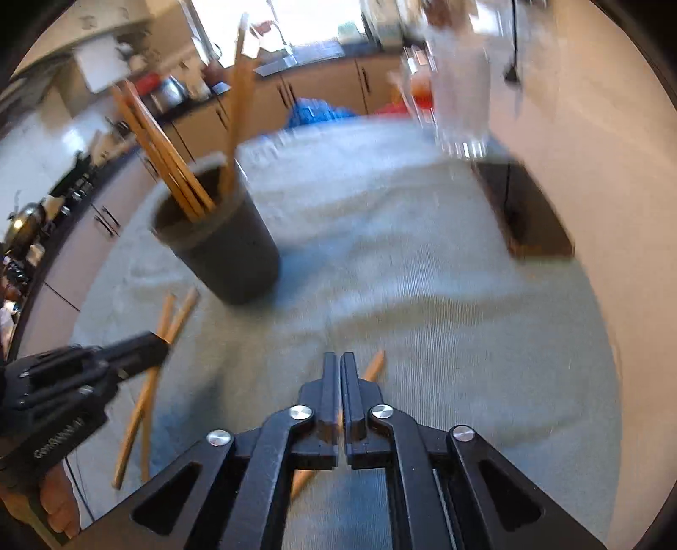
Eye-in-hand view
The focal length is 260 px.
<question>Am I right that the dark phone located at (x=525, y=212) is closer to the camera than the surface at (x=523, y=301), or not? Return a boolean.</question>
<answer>False</answer>
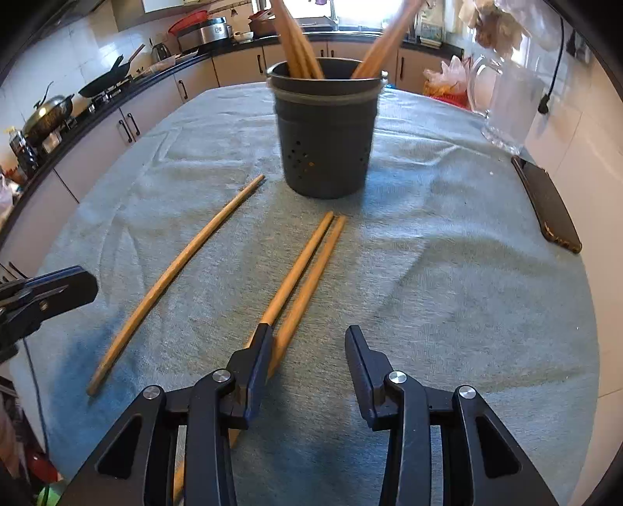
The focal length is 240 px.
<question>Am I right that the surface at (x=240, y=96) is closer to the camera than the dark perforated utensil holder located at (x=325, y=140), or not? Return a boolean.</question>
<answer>False</answer>
